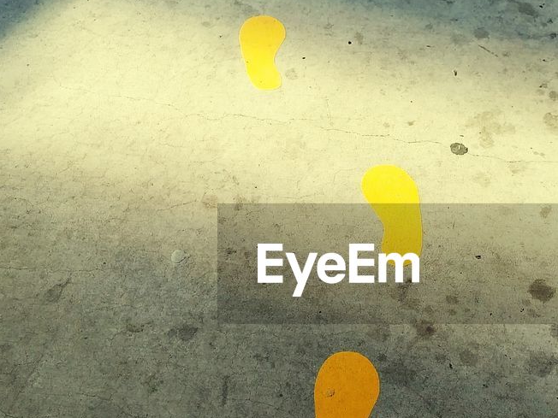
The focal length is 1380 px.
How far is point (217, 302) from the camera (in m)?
2.25
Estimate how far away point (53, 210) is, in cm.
236.4
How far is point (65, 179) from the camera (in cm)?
240.7
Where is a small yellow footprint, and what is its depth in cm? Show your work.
Position in the image: (394, 208)
Edge pixels: (380, 165), (416, 255)
Apparent span = √((416 - 380)² + (255 - 165)²) = 97 px
Actual span ≈ 16.8 cm
Depth = focal length × actual span / apparent span = 1380 × 16.8 / 97 = 239.0 cm
